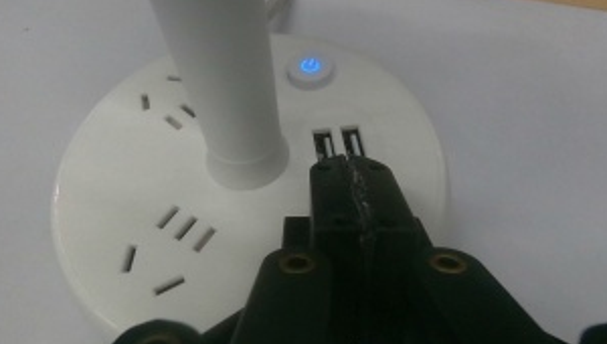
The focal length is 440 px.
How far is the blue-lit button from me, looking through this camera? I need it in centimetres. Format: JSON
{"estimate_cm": 14.9}
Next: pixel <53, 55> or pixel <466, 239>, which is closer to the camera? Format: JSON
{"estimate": "pixel <466, 239>"}
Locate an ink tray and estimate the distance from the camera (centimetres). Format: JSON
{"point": null, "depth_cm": null}
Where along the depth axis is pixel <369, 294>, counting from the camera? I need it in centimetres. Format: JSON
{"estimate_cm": 7.8}
